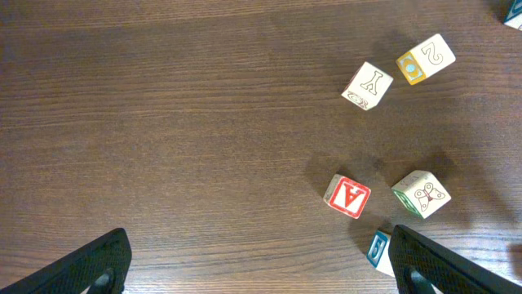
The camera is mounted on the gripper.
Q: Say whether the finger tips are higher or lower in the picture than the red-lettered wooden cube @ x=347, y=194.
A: lower
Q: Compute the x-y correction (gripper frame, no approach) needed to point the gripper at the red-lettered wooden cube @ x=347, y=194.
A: right by 3.1 inches; down by 2.8 inches
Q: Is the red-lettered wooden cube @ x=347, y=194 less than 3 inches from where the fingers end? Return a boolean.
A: false
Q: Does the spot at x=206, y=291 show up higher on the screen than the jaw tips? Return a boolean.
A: false
